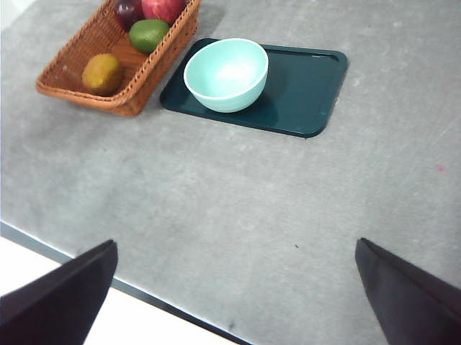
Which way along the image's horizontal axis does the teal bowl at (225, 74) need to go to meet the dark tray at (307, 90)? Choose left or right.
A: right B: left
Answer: A
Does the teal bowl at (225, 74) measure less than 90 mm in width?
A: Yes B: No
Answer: B
